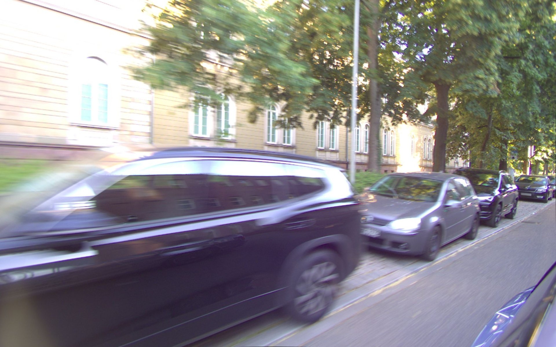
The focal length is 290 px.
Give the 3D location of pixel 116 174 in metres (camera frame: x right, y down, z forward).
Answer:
(-1.02, 0.03, 1.85)

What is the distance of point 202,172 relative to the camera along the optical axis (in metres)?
2.22

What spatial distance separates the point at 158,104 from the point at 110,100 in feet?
8.79

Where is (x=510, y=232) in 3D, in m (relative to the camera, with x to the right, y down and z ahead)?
(6.19, 1.57, 7.51)

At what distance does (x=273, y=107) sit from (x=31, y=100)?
12.9m

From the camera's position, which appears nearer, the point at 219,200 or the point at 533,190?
the point at 219,200

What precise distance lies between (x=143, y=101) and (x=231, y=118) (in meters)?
6.29

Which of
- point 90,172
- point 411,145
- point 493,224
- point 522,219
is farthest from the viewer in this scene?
point 411,145

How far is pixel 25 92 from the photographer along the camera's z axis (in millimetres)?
12749

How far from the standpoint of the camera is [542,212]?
1154 centimetres

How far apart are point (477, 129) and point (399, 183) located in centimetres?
2447

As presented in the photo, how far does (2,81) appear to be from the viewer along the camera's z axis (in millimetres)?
12260

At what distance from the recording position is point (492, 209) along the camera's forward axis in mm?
8117

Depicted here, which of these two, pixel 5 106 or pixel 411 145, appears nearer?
pixel 5 106

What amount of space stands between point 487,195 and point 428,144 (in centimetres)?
4078

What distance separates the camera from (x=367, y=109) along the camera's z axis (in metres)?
13.5

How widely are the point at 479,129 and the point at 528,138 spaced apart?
297 inches

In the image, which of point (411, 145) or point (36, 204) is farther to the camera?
point (411, 145)

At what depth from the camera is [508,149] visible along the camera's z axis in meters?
23.8

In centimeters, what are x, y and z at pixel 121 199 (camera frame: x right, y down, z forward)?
(-165, 30, 310)

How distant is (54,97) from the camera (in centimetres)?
1344

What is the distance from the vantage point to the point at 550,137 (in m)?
22.9

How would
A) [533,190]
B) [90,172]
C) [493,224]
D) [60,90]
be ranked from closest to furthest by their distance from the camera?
[90,172], [493,224], [60,90], [533,190]
